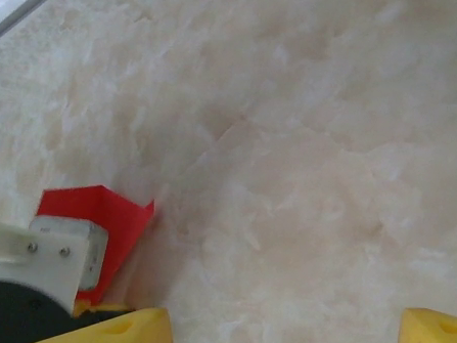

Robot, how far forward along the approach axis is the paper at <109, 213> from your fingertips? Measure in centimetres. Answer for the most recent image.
21.0 centimetres.
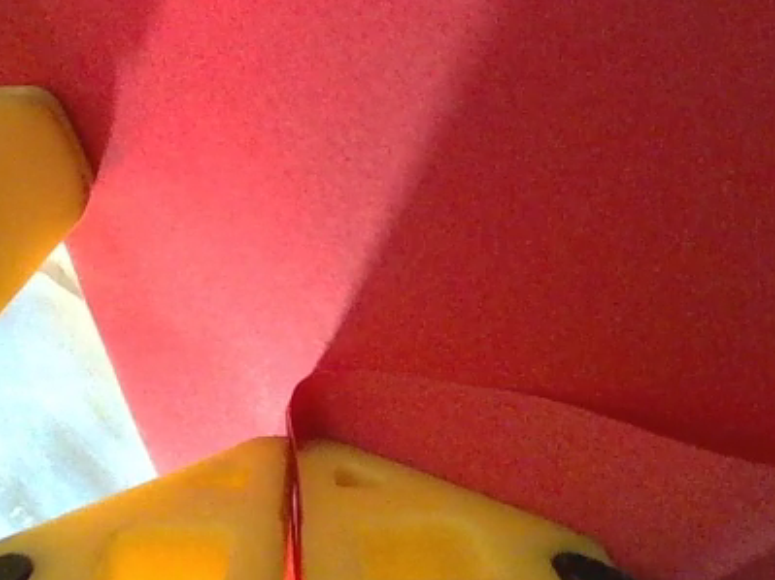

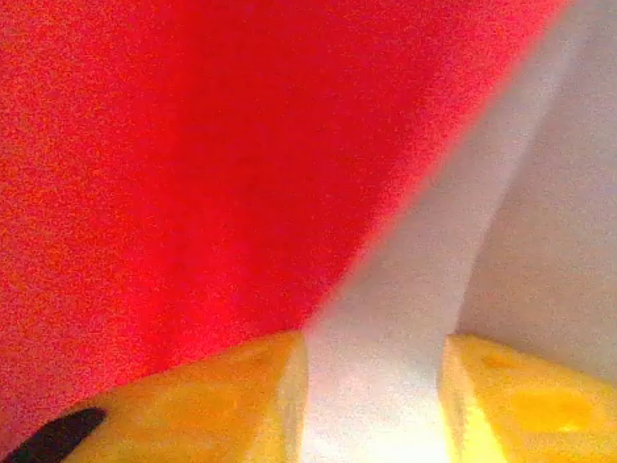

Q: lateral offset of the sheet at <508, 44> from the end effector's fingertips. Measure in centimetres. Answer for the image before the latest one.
Looks like 1.5 centimetres to the right.
